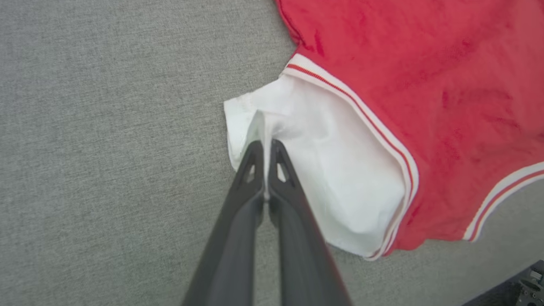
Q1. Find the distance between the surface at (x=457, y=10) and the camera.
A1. Estimated at 9 in.

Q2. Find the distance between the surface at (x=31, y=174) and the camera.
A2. Estimated at 5 in.

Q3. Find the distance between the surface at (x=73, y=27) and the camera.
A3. Estimated at 6 in.

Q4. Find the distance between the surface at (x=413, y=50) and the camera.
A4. Estimated at 8 in.

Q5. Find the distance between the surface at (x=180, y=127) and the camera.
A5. Estimated at 6 in.

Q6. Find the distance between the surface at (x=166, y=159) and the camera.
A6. Estimated at 6 in.

